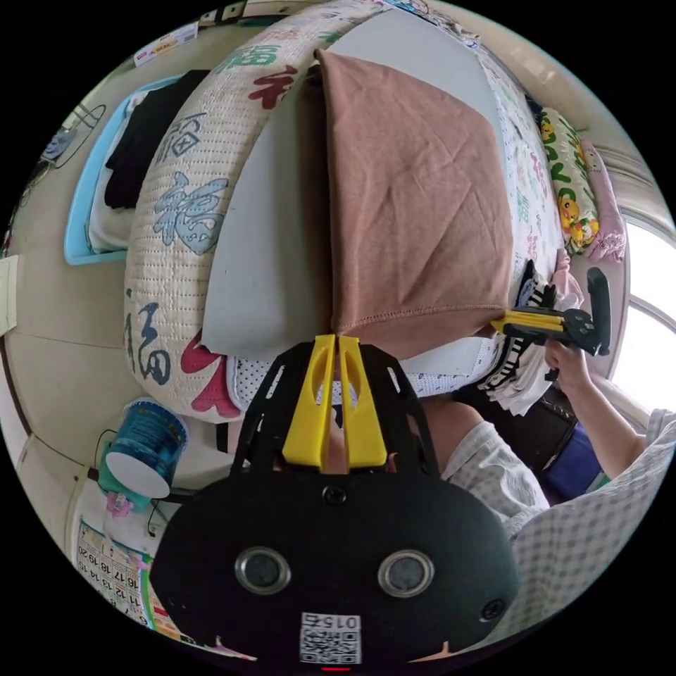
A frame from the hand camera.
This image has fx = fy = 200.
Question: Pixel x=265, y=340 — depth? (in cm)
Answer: Its depth is about 17.2 cm.

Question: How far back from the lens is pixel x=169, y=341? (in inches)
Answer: The depth is 5.7 in.

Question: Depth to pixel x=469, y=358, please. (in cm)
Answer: I'd estimate 34.3 cm.

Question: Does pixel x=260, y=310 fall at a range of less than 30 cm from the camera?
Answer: yep

